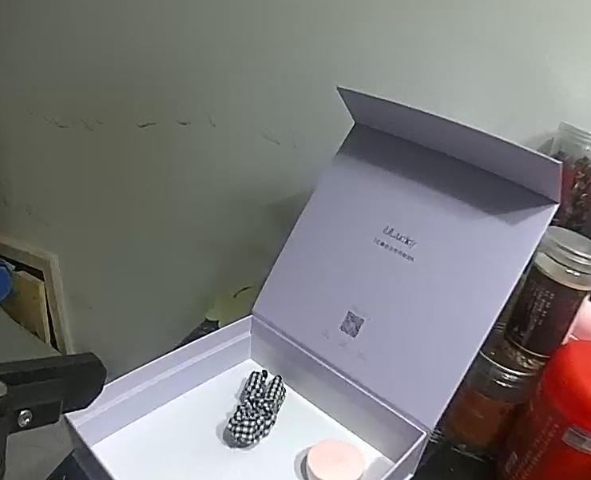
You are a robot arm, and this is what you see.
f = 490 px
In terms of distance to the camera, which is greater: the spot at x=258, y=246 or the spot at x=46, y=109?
The spot at x=46, y=109

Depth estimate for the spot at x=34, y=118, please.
0.800 metres

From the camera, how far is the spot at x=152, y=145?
0.702 metres

